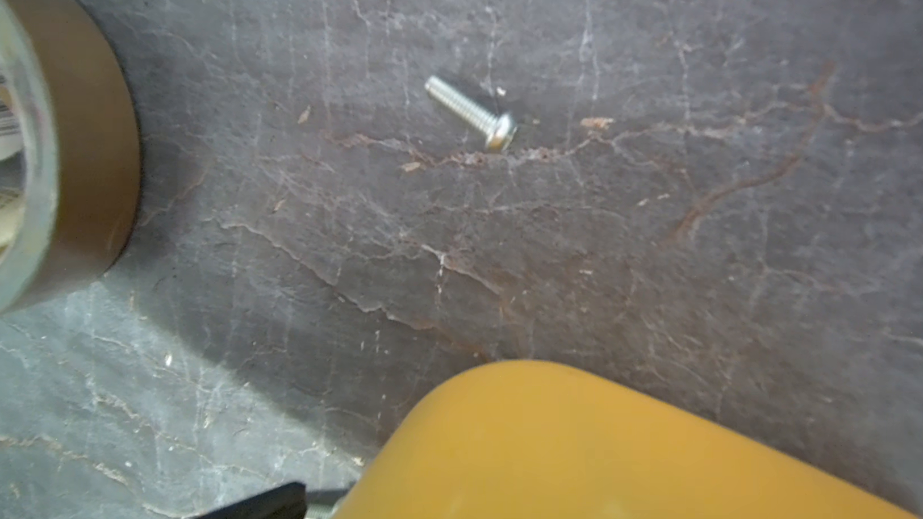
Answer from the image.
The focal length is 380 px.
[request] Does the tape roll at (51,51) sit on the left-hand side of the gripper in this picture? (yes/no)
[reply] yes
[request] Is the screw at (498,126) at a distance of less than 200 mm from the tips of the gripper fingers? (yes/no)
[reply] yes
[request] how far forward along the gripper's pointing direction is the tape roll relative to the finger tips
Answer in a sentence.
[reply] The approach-axis offset between the TCP and the tape roll is 42 mm.
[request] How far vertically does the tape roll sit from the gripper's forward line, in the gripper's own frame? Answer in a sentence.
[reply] In gripper coordinates, the vertical delta from the gripper's pointing axis to the tape roll is 78 mm up.
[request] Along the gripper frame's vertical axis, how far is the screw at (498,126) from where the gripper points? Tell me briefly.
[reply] The gripper should go 62 mm up.
